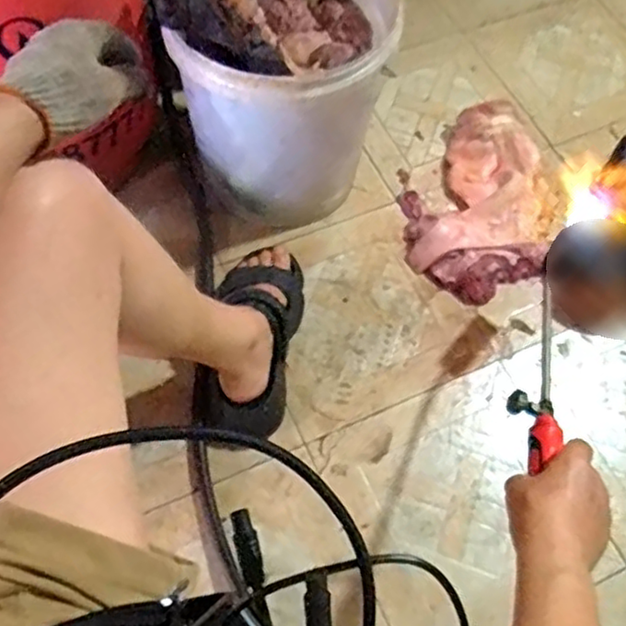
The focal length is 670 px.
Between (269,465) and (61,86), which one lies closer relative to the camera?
(61,86)

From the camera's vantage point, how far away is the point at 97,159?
36.93 inches

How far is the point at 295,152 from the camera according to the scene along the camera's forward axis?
0.877 metres

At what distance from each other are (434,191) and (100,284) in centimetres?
74.3

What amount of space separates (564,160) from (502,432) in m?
0.539

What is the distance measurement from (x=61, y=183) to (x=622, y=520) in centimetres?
79.2

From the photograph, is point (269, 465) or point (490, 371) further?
point (490, 371)

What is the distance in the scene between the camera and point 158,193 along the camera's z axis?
1079 mm

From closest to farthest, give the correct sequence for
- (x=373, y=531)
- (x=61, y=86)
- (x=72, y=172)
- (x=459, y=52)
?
(x=61, y=86) → (x=72, y=172) → (x=373, y=531) → (x=459, y=52)

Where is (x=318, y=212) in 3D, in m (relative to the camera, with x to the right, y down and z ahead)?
(0.008, -0.157, 1.041)

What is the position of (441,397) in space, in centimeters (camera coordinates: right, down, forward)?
(17.9, 11.7, 93.0)

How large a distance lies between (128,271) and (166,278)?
56 millimetres

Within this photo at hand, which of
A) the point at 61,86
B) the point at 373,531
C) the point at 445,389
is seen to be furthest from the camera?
the point at 445,389

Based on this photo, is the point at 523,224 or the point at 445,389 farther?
the point at 523,224

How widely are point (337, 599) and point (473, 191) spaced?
659 mm

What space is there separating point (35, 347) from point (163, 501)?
1.450ft

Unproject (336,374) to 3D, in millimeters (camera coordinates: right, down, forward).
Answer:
(33, 86, 934)

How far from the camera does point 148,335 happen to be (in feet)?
1.989

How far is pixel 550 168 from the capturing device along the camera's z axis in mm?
1150

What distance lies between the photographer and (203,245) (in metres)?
1.033

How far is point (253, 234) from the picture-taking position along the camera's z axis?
1.042m

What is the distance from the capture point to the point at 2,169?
0.426 m

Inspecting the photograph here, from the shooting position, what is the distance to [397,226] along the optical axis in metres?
1.079
